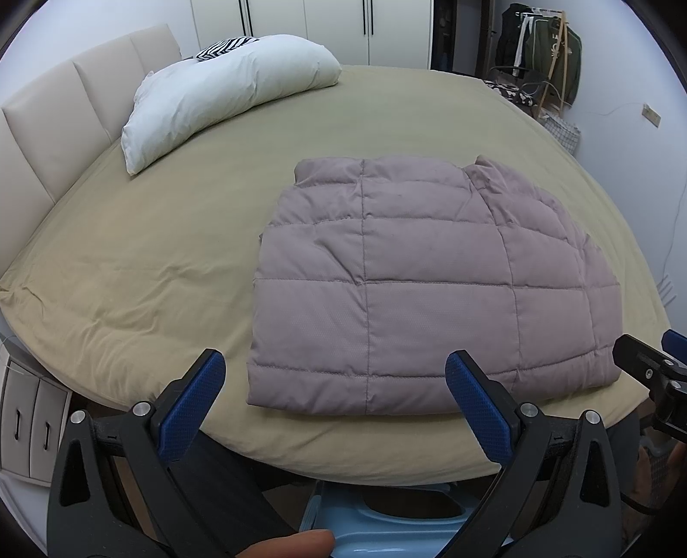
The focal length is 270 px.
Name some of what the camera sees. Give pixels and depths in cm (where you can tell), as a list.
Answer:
- tan bed sheet [149, 266]: 44.0 cm
- long white pillow [222, 98]: 87.3 cm
- mauve quilted puffer jacket [412, 292]: 26.4 cm
- beige headboard [54, 129]

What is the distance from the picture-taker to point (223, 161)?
0.685 meters

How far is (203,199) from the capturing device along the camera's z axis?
22.55 inches

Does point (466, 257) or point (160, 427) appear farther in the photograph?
point (466, 257)

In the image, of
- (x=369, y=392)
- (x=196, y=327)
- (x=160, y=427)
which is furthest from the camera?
(x=196, y=327)

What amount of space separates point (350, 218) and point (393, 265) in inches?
3.29

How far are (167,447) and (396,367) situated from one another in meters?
0.207

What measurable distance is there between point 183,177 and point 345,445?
0.801 m

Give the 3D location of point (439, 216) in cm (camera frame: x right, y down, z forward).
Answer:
(11.8, -7.7, 30.9)

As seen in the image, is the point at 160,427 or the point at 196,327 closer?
the point at 160,427

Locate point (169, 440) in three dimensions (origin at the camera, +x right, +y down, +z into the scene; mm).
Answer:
(-58, 54, 63)

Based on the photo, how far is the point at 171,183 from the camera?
2.139 feet

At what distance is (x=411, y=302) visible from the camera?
259 mm

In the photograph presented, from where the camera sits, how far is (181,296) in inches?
15.46

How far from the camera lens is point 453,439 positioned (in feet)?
0.800

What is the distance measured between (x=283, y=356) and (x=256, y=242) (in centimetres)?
27.3

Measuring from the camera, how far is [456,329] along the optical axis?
0.242m

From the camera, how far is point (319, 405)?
237 mm
